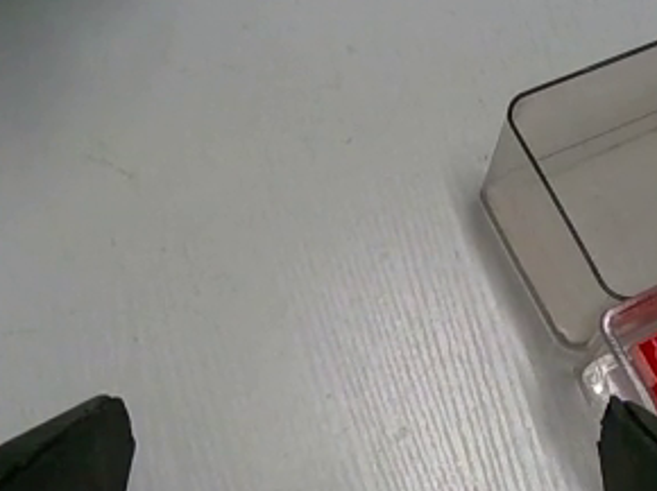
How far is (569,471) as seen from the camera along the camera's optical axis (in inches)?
11.89

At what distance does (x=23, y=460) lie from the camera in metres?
0.114

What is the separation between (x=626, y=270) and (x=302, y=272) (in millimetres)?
122

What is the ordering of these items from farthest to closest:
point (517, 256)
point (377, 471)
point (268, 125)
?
point (268, 125) > point (517, 256) > point (377, 471)

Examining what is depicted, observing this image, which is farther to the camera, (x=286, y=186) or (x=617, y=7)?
(x=617, y=7)

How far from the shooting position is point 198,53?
1.196 ft

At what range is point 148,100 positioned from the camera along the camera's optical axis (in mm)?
357

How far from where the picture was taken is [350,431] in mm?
308

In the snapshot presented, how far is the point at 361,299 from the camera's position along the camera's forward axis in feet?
1.069

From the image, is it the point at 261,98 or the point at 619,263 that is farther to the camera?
the point at 261,98

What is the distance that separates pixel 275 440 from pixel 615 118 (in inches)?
6.99

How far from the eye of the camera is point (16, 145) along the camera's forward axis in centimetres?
34.9

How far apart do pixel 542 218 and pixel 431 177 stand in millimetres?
64

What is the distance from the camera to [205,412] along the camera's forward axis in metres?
0.310

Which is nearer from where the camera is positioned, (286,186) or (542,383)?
(542,383)

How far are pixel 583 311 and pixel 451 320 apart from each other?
0.157 ft

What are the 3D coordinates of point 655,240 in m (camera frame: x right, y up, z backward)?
(0.126, 0.002, -0.334)

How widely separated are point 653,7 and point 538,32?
0.173 ft

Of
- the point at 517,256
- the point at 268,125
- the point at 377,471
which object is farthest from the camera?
the point at 268,125

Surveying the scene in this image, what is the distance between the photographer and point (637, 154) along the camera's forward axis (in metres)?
0.348

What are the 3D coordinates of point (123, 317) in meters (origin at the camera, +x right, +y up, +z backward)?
(-0.073, -0.026, -0.324)

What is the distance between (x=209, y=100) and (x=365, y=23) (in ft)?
0.234

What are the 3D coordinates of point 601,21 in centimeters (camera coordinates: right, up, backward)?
(11.4, 9.3, -37.1)
